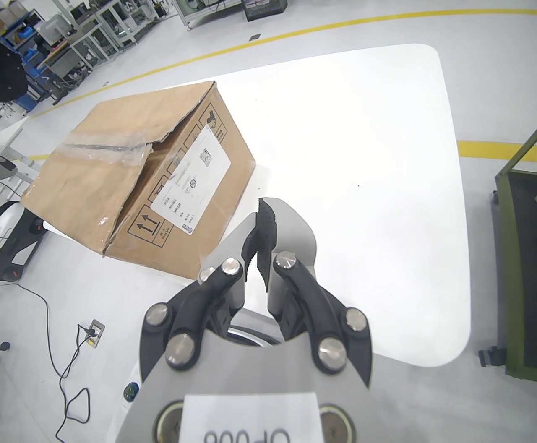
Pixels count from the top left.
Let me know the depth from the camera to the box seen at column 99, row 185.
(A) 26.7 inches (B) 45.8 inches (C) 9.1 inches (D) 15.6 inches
(C) 9.1 inches

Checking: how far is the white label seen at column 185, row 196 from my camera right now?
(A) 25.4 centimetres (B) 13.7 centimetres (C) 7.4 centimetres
(A) 25.4 centimetres

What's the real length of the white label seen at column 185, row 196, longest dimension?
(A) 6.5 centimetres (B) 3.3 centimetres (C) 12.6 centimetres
(C) 12.6 centimetres

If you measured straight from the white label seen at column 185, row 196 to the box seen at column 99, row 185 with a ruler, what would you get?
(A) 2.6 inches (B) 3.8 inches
(B) 3.8 inches

